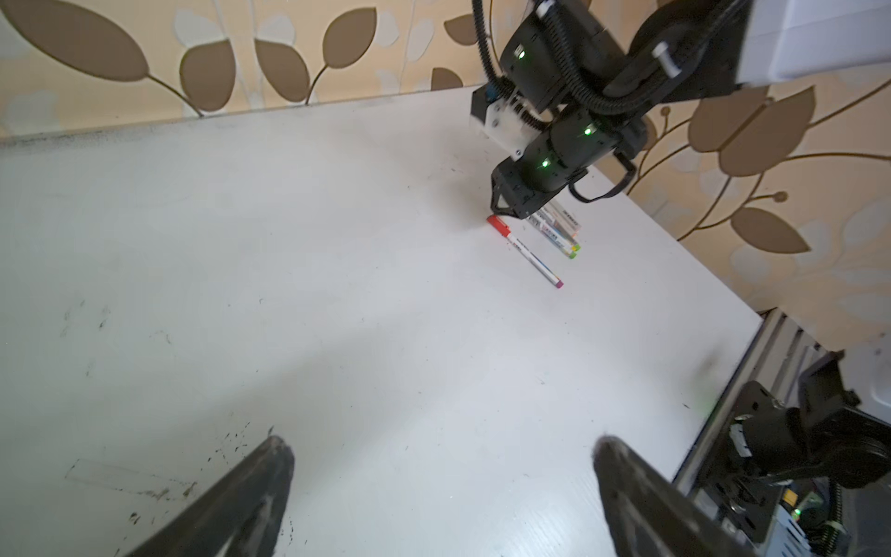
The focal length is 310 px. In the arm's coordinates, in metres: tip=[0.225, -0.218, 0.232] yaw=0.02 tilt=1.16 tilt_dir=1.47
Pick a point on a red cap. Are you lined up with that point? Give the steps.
Red cap: at (499, 225)
Going straight down, the gripper lands at: (374, 514)
Offset right in the picture: about 0.145 m
Offset up in the picture: about 0.340 m
Picture right, in the arm's axes = (cos(yaw), sin(yaw)) = (cos(0.02), sin(0.02)) = (1.000, 0.020)
Picture up, in the arm's axes = (-sin(yaw), cos(yaw)) = (-0.020, 1.000)
Move = offset right * picture right + offset up * picture up = 0.145 * (1.000, 0.020) + 0.340 * (-0.020, 1.000) = (0.138, 0.343) m
New position = tip + move = (0.225, -0.218) + (0.138, 0.343) = (0.363, 0.125) m
Length of the move = sqrt(0.138^2 + 0.343^2) = 0.370 m
Lined up (within 0.02 m)? 0.370 >= 0.02, so no
